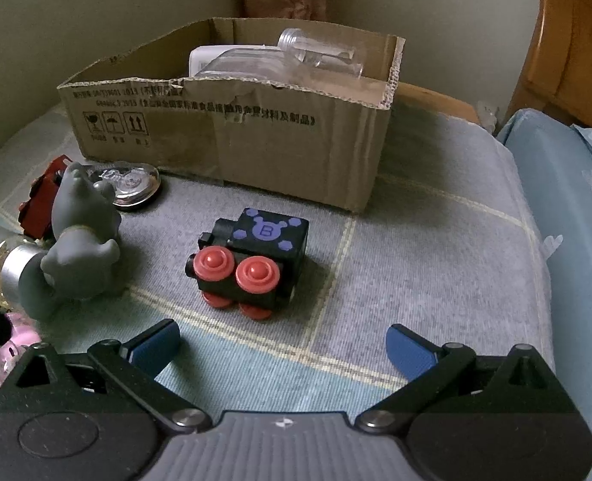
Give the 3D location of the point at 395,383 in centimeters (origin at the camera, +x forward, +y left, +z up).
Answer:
(13.4, -4.7, -6.6)

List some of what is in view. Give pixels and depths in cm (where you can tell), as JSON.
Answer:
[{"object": "bed", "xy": [584, 271]}, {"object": "cardboard box", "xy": [295, 146], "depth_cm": 17.3}]

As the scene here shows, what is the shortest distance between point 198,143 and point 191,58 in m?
0.115

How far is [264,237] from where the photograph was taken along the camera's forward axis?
0.494 ft

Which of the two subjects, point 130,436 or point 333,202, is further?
point 333,202

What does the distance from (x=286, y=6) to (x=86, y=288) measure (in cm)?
87.4

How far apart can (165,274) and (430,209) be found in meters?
0.179

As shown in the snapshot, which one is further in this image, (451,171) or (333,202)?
(451,171)

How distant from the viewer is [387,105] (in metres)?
0.147

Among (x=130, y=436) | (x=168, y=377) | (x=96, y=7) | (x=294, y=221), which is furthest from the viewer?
(x=96, y=7)

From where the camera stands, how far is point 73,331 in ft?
0.452

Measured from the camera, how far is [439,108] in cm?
33.3

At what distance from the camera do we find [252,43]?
0.350 meters

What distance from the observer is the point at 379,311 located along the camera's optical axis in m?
0.159

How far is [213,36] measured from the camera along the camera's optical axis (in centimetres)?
34.9

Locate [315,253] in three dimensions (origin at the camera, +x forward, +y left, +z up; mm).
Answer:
(182, -11, -7)

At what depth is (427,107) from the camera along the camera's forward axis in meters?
0.331

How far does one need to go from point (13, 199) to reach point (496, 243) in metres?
0.401
